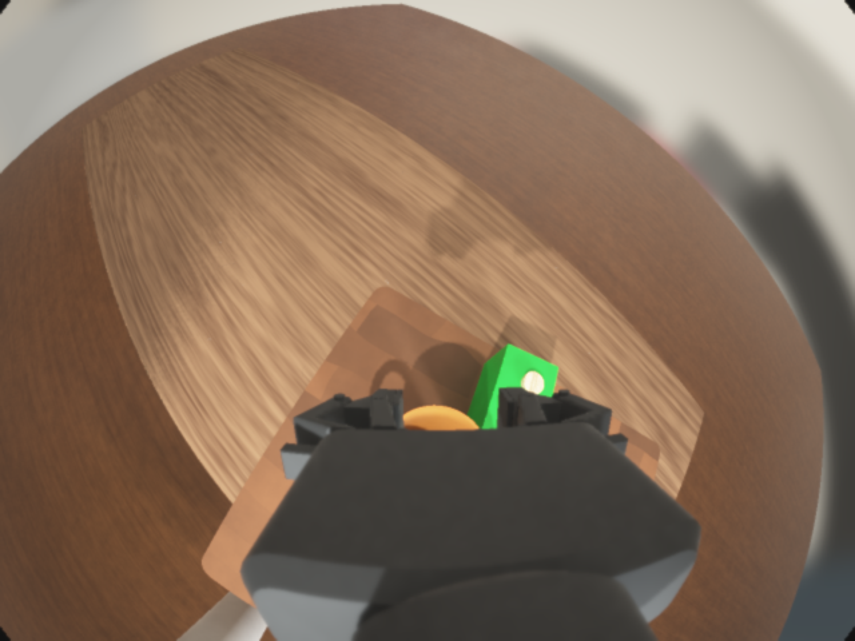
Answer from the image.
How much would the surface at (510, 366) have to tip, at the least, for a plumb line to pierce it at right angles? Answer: 1 deg
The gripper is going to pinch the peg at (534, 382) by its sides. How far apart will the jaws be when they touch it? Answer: 2.4 centimetres
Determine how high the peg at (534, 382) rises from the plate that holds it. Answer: 0.7 centimetres
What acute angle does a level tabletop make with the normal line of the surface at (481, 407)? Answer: 0 deg
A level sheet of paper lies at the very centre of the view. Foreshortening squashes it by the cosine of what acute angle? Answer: 28 deg
